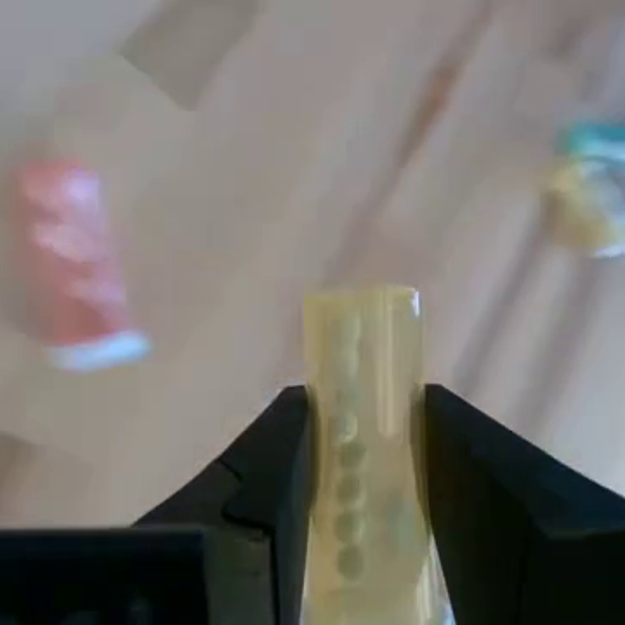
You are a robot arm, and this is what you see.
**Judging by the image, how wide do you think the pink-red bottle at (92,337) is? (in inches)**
1.1 in

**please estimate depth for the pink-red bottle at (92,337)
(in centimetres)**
19.6 cm

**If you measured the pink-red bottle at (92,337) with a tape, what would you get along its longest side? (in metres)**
0.071 m

